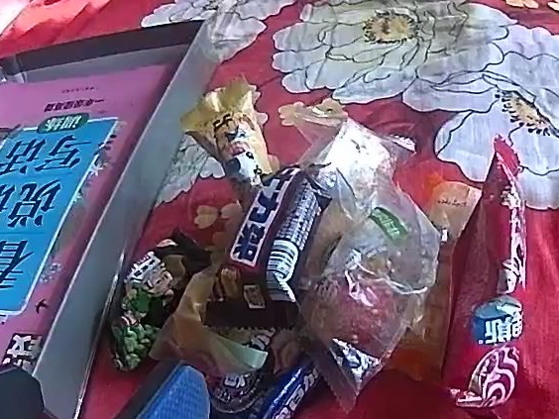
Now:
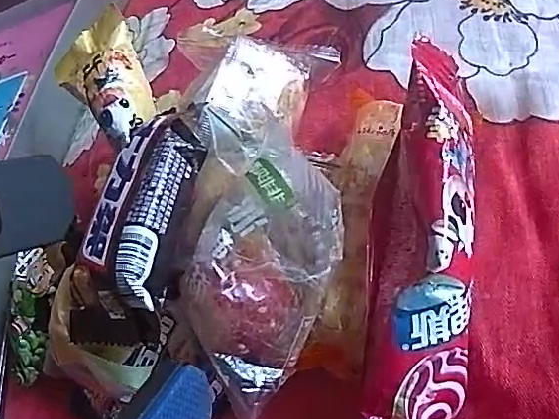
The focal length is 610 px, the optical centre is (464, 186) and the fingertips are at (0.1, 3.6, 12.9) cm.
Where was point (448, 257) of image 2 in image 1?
[513, 284]
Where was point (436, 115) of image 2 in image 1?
[508, 190]
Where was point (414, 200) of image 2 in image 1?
[488, 247]
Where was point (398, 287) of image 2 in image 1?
[474, 304]
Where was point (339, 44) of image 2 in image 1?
[415, 137]
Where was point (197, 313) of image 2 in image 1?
[323, 310]
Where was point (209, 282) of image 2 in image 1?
[339, 286]
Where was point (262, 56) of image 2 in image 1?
[364, 137]
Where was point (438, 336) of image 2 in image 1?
[503, 336]
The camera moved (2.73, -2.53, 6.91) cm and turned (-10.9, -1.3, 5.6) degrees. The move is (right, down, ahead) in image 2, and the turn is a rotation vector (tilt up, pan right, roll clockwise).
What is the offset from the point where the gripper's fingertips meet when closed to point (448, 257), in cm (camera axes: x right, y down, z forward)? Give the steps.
In image 1: (513, 284)
Lens distortion: small
Without the rotation = (513, 284) rotated by (10.9, 1.3, -5.6) degrees = (530, 162)
Shift in y = 162 − 257 = -95 px
Pixels from centre = 162 − 186 = -24 px
Depth = (focal length × move down − pixels from centre × move ahead) / shift = (610 × (-2.53) − (-24) × 6.91) / (-95) = (-1543.3 − (-165.84)) / (-95) = -1377.46 / (-95) = 14.5 cm
Right of the camera = (x − centre x) × depth / focal length = (448 − 464) × 14.5 / 610 = -0.4 cm
Down from the camera = (y − centre y) × depth / focal length = (257 − 186) × 14.5 / 610 = 1.7 cm
Offset = (right, down, depth) − fingertips = (-0.4, 1.7, 14.5) − (0.1, 3.6, 12.9) = (-0.5, -1.9, 1.6) cm
Between the fingers? no
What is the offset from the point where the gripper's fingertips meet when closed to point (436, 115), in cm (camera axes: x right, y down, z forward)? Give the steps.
In image 1: (508, 190)
Lens distortion: small
Without the rotation = (508, 190) rotated by (10.9, 1.3, -5.6) degrees = (517, 68)
Shift in x = 517 − 436 = 81 px
Pixels from centre = 517 − 464 = 53 px
Depth = (focal length × move right − pixels from centre × move ahead) / shift = (610 × 2.73 − 53 × 6.91) / 81 = (1665.3 − 366.23) / 81 = 1299.07 / 81 = 16.0 cm
Right of the camera = (x − centre x) × depth / focal length = (436 − 464) × 16.0 / 610 = -0.7 cm
Down from the camera = (y − centre y) × depth / focal length = (115 − 186) × 16.0 / 610 = -1.9 cm
Offset = (right, down, depth) − fingertips = (-0.7, -1.9, 16.0) − (0.1, 3.6, 12.9) = (-0.8, -5.5, 3.1) cm
Between the fingers? no
